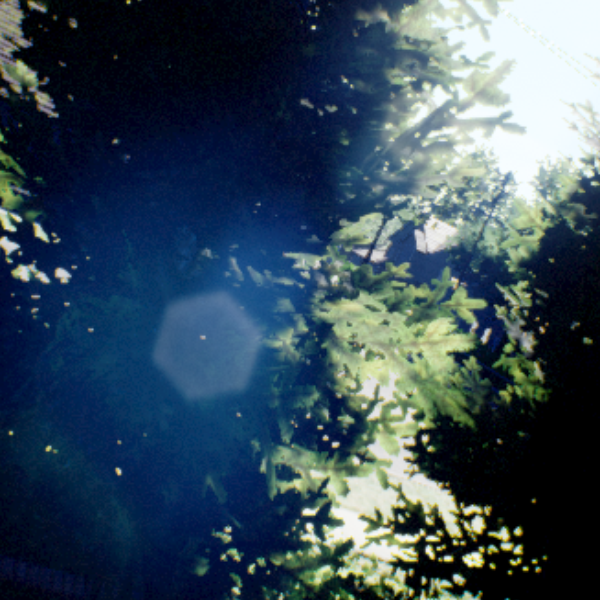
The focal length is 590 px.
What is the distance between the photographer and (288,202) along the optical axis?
419 cm

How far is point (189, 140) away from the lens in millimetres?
3701

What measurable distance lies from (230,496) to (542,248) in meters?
4.49

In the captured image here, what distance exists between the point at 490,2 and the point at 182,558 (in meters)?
4.64

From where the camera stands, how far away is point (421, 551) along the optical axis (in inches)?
287

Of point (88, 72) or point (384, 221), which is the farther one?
point (384, 221)

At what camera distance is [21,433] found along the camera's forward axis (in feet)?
11.6

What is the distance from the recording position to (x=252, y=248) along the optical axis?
475cm

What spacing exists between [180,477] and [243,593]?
102 centimetres

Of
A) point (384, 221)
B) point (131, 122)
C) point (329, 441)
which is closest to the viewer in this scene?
point (131, 122)

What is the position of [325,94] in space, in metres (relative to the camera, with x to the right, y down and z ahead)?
(0.21, -1.63, 4.45)

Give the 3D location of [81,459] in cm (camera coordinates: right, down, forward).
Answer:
(-162, 116, 469)

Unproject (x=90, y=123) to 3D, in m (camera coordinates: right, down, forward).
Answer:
(-1.37, -1.18, 3.83)

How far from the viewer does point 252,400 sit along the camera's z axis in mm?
3503

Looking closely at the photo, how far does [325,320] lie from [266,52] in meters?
2.03

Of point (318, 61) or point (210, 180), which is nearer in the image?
point (210, 180)

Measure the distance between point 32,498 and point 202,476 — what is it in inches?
66.7

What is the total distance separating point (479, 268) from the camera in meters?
37.2

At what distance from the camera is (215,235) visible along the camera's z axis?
16.3ft

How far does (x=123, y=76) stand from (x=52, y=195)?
1.17m

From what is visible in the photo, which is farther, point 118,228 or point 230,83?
point 118,228

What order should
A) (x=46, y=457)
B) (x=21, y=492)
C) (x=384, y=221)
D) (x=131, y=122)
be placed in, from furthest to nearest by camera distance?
(x=384, y=221) → (x=131, y=122) → (x=46, y=457) → (x=21, y=492)

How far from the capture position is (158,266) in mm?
5100
